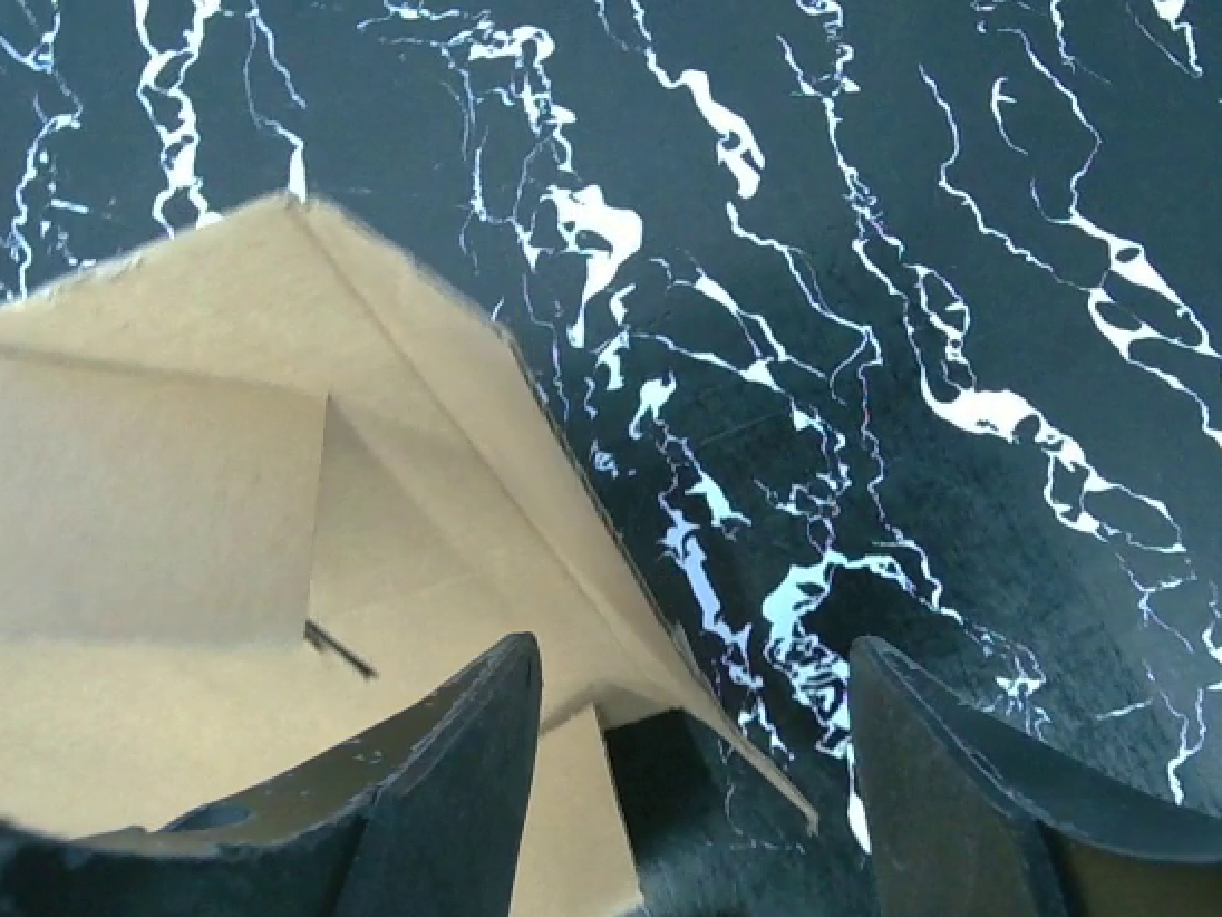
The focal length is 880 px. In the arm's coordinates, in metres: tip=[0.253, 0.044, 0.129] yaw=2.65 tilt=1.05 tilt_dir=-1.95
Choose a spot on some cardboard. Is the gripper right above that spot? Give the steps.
Cardboard: pixel (195, 329)
Going straight down, the gripper lands at: (774, 674)
Offset right in the image ≈ -0.080 m
Offset up in the image ≈ 0.056 m
Image right, in the arm's axes = (cos(yaw), sin(yaw)) = (cos(2.65), sin(2.65)) = (-0.882, 0.472)
Image up, in the arm's axes = (-sin(yaw), cos(yaw)) = (-0.472, -0.882)
Move = offset right × image right + offset up × image up = -0.080 × (-0.882, 0.472) + 0.056 × (-0.472, -0.882) = (0.044, -0.087) m
New position = tip + move = (0.253, 0.044) + (0.044, -0.087) = (0.297, -0.043) m
Distance to move = √(0.044² + (-0.087)²) = 0.097 m
Lined up (within 0.02 m)? 0.097 ≥ 0.02, so no
